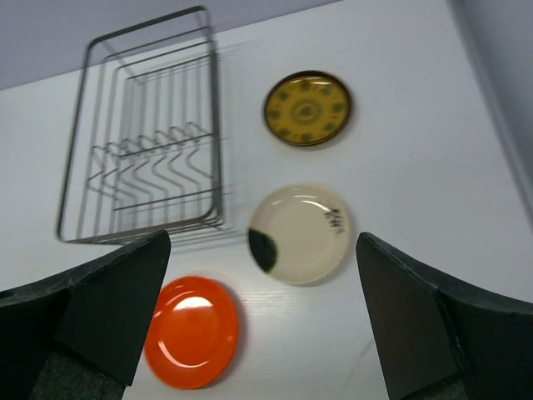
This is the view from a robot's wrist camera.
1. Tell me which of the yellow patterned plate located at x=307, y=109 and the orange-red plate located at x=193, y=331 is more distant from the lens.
That's the yellow patterned plate.
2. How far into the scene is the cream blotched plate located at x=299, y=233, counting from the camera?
That's 49.6 centimeters.
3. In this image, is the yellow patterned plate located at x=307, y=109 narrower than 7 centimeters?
no
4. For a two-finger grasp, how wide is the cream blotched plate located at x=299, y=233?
15.5 centimeters or so.
